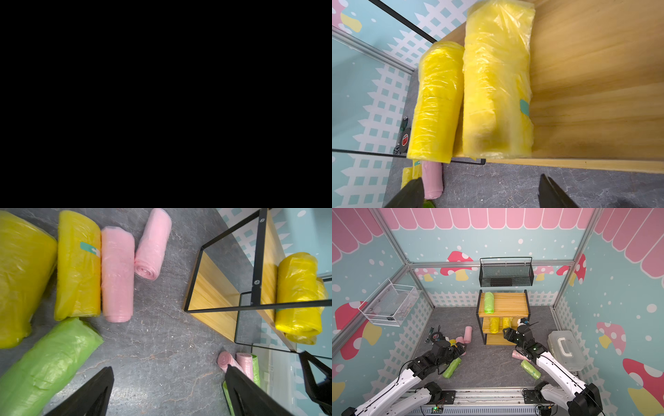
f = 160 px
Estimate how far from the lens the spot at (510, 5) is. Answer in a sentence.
From the lens, the spot at (510, 5) is about 13.2 centimeters away.

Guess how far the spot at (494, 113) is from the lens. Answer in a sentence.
The image puts the spot at (494, 113) at a depth of 10.9 centimeters.

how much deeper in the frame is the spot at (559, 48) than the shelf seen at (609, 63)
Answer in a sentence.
The distance from the camera to the spot at (559, 48) minus the distance to the shelf seen at (609, 63) comes out to 2.5 centimeters.

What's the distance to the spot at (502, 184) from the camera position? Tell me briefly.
The spot at (502, 184) sits 32.3 centimeters from the camera.

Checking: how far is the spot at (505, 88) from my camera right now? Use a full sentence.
The distance from the camera to the spot at (505, 88) comes out to 11.6 centimeters.

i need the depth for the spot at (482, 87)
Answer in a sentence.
The range from the camera to the spot at (482, 87) is 11.7 centimeters.

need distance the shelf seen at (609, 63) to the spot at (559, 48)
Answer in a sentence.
The real-world distance between the shelf seen at (609, 63) and the spot at (559, 48) is approximately 3.9 centimeters.

